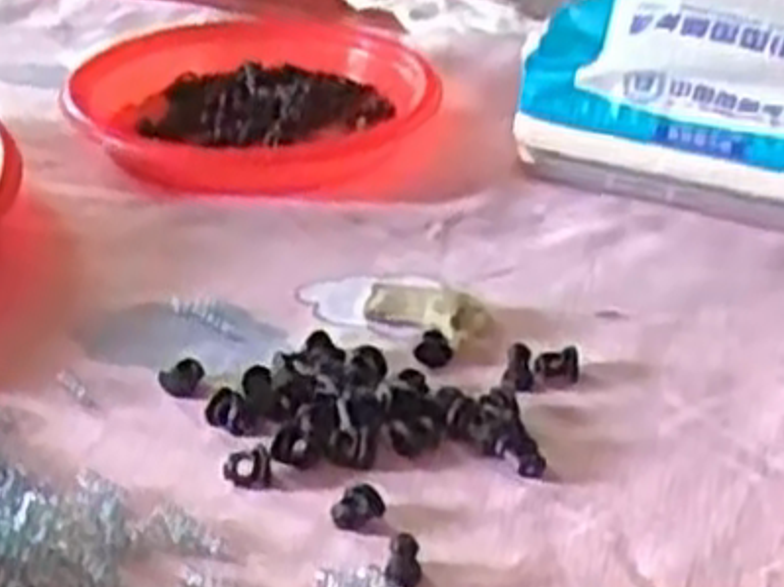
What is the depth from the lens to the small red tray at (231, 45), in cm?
67.1
